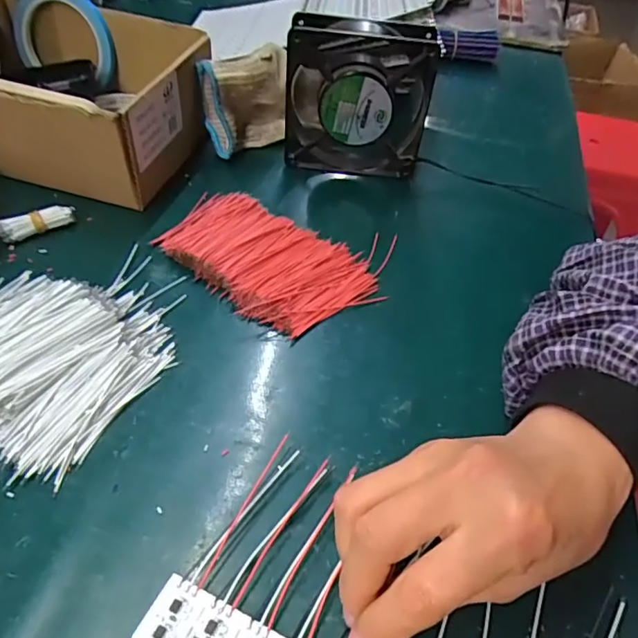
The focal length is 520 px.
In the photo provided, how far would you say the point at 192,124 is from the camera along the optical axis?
452 mm

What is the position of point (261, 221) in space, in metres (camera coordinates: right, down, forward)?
(-0.044, -0.074, 0.400)

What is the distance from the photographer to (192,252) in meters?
0.371

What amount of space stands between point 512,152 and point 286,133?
0.229 meters

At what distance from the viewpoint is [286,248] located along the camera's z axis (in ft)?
1.257

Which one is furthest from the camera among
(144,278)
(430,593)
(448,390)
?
(144,278)

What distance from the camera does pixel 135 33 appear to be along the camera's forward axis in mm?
478

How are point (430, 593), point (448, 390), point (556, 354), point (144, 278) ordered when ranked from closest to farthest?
point (430, 593)
point (556, 354)
point (448, 390)
point (144, 278)

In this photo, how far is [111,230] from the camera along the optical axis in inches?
16.00

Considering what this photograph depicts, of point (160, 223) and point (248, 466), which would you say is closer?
point (248, 466)

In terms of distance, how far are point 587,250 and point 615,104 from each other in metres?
1.398

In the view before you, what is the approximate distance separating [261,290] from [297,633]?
0.660ft

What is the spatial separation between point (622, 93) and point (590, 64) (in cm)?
34.6

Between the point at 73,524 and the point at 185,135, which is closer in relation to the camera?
the point at 73,524

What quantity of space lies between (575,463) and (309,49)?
34.8 centimetres

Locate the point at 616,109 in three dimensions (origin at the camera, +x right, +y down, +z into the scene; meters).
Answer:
(0.823, -0.578, 1.446)

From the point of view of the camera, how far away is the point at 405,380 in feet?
1.058

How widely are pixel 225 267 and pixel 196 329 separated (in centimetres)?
4.9

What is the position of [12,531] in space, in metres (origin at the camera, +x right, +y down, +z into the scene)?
(-0.144, 0.100, 0.246)

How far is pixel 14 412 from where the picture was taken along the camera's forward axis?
0.891 ft

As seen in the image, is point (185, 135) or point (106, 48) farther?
point (106, 48)

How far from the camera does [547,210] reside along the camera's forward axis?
0.463m

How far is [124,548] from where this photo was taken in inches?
9.62
